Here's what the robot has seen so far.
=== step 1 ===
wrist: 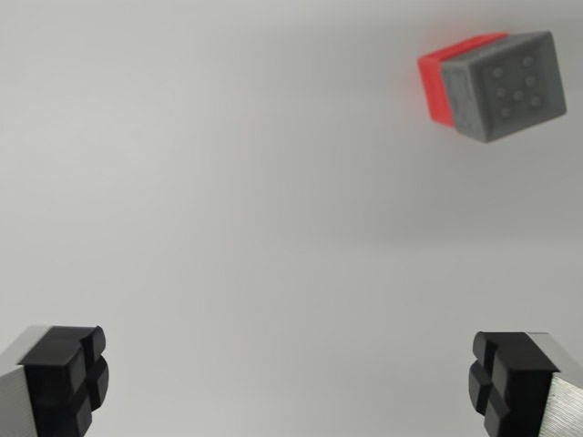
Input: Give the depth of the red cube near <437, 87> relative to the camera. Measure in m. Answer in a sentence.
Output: The range from the camera to the red cube near <437, 87> is 0.36 metres.
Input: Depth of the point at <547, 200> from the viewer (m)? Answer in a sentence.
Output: Relative to the camera, the point at <547, 200> sits at a depth of 0.43 metres.
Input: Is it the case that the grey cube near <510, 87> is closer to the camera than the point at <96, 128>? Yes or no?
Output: yes
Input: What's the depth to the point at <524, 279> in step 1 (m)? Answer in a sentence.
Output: From the lens, the point at <524, 279> in step 1 is about 0.45 metres away.
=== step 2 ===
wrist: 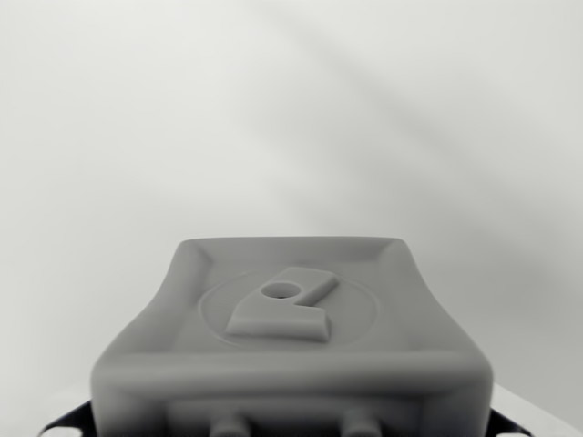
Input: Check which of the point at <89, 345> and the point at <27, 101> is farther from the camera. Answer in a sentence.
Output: Out of the point at <89, 345> and the point at <27, 101>, the one further from the camera is the point at <89, 345>.
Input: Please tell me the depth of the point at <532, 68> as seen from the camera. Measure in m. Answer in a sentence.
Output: The point at <532, 68> has a depth from the camera of 0.21 metres.
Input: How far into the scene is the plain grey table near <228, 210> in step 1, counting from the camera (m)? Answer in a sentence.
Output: The depth of the plain grey table near <228, 210> in step 1 is 0.42 metres.
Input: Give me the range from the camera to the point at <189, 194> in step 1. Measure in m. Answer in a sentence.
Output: Relative to the camera, the point at <189, 194> in step 1 sits at a depth of 0.42 metres.
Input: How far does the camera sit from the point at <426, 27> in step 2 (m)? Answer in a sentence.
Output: Relative to the camera, the point at <426, 27> in step 2 sits at a depth of 0.21 metres.
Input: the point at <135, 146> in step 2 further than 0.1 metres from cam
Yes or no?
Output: yes
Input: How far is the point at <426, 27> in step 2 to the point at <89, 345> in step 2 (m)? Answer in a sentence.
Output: The distance of the point at <426, 27> in step 2 from the point at <89, 345> in step 2 is about 0.24 metres.
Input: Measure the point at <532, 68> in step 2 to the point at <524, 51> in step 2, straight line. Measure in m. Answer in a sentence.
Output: The actual distance between the point at <532, 68> in step 2 and the point at <524, 51> in step 2 is close to 0.01 metres.
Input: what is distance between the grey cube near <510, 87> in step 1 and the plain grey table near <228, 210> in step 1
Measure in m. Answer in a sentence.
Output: The grey cube near <510, 87> in step 1 and the plain grey table near <228, 210> in step 1 sit about 0.25 metres from each other.
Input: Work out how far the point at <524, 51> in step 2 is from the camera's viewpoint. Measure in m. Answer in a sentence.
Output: Relative to the camera, the point at <524, 51> in step 2 sits at a depth of 0.21 metres.
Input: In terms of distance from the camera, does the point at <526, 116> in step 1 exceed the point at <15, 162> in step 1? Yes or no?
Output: no
